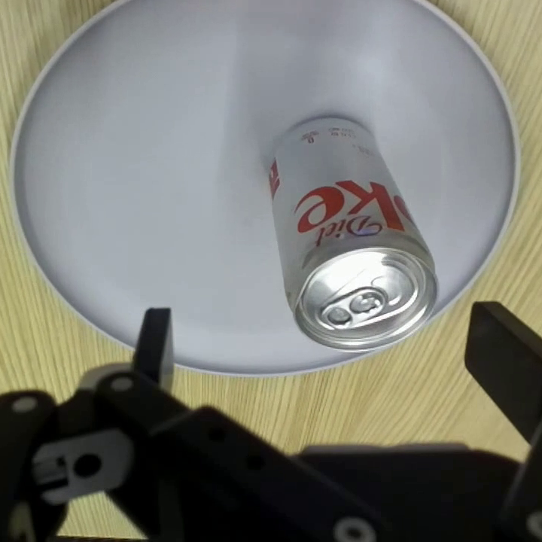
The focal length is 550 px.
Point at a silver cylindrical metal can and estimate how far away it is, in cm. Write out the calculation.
Location: (351, 226)
Endpoints: (279, 257), (407, 209)
Size in the image = √((407 − 279)² + (257 − 209)²) = 137 px
Real size ≈ 5.3 cm
Depth = focal length × real size / size in the image = 550 × 5.3 / 137 = 21.3 cm
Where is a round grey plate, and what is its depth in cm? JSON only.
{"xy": [137, 188], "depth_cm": 30.1}
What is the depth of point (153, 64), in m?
0.254
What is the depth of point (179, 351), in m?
0.381
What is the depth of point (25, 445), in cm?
9.3
